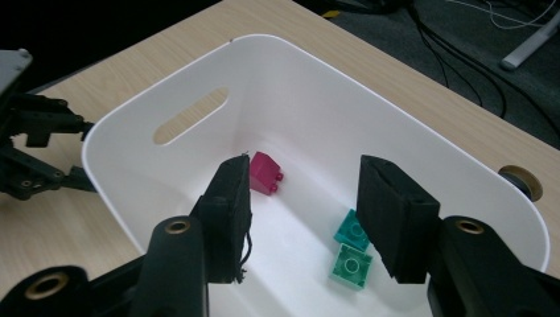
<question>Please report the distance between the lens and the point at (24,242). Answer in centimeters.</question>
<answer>29.8 centimeters</answer>
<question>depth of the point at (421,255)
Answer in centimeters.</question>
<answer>7.3 centimeters</answer>
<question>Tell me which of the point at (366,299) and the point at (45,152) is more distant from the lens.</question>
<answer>The point at (45,152)</answer>
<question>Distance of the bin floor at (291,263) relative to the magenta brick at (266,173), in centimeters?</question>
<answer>9.5 centimeters</answer>
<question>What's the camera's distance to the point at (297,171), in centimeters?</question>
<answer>34.0 centimeters</answer>
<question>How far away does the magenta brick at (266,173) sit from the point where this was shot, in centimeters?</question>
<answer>30.9 centimeters</answer>
